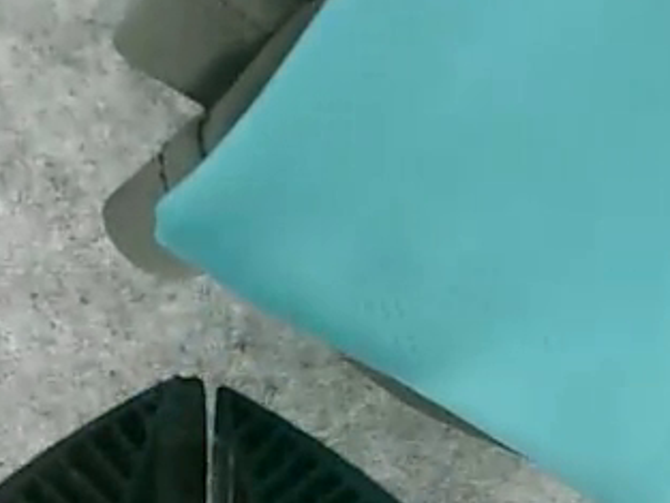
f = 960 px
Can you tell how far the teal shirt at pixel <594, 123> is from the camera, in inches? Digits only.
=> 4.2
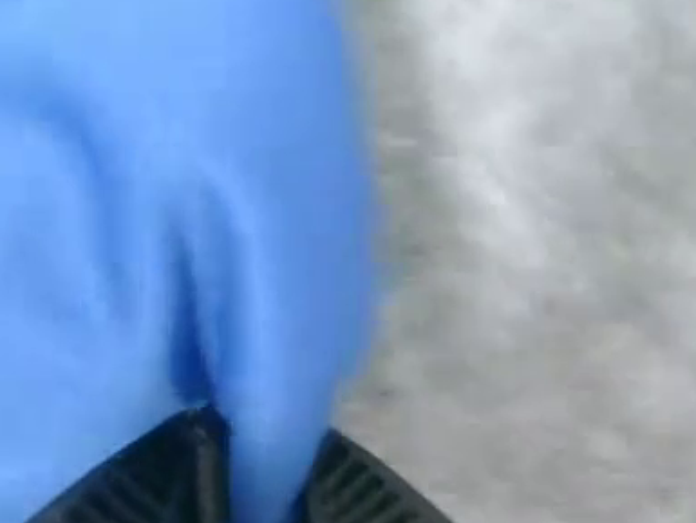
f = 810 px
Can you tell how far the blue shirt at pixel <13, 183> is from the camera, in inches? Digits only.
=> 5.1
